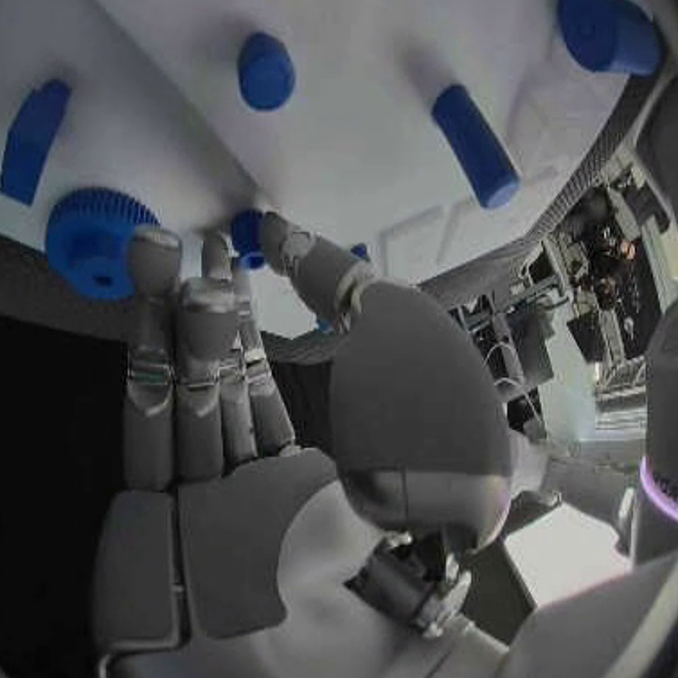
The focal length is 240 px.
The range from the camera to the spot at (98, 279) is eight centimetres.
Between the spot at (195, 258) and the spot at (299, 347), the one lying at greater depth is the spot at (299, 347).
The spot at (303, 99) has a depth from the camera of six centimetres.
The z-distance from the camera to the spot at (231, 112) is six centimetres.
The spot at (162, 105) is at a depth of five centimetres.
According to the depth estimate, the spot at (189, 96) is five centimetres from the camera.
